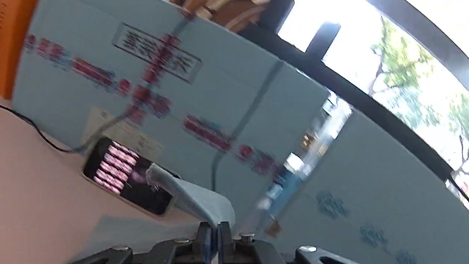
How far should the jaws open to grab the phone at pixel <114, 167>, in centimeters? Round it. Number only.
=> 7
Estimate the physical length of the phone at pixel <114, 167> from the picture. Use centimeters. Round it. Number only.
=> 14
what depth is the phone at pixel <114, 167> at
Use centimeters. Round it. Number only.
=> 39
